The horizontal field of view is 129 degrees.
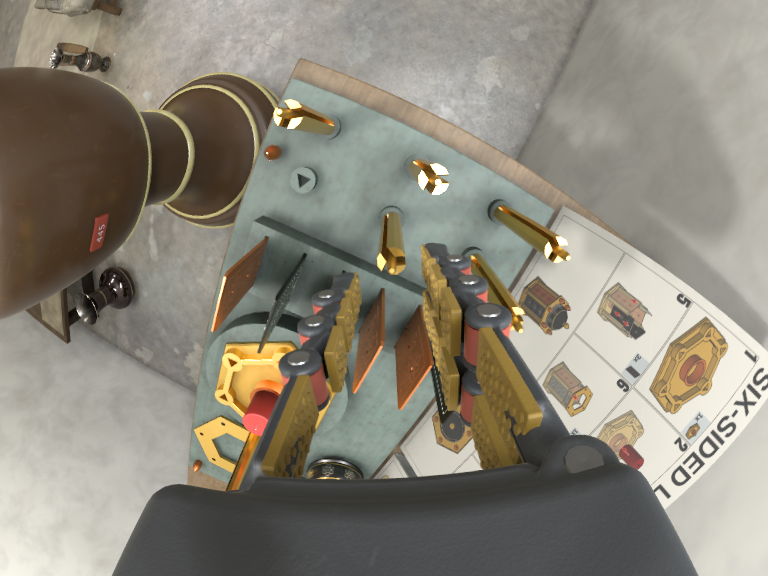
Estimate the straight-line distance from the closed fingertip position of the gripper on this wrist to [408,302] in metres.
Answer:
0.193

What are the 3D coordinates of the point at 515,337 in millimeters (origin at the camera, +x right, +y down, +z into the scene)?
(154, 58, 379)

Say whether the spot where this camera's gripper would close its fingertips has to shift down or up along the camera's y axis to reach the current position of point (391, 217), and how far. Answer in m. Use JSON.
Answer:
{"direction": "up", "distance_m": 0.072}

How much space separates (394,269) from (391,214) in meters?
0.132

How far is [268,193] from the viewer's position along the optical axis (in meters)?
0.346

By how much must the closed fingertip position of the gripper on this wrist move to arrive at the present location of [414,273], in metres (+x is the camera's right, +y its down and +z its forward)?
(0.030, -0.023, 0.210)

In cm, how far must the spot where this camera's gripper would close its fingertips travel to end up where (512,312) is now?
11.7

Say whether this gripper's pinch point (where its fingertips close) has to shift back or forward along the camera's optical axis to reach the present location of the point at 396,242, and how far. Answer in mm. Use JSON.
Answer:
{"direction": "forward", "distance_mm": 65}

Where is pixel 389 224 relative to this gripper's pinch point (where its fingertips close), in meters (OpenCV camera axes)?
(0.001, -0.060, 0.118)

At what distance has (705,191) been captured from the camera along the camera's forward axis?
31.7 centimetres

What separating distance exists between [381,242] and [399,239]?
0.044 feet

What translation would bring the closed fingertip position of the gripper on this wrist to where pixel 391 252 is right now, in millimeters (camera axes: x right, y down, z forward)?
(1, -30, 53)

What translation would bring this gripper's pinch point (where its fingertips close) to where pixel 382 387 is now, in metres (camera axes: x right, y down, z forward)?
(-0.006, 0.127, 0.275)

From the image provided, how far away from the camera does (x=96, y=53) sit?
801 millimetres

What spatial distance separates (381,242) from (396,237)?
0.012 m

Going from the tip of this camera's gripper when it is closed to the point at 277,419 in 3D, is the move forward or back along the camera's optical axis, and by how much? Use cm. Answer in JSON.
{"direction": "back", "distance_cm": 8.4}

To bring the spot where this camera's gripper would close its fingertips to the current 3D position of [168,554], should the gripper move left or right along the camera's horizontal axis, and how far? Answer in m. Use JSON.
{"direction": "left", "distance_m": 0.036}

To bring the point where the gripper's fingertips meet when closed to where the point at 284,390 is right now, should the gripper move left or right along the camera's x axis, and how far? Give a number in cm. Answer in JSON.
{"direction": "left", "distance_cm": 3.4}

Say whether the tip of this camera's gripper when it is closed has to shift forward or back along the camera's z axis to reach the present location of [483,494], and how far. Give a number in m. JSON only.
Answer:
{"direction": "back", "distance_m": 0.124}

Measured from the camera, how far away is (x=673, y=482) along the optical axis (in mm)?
198
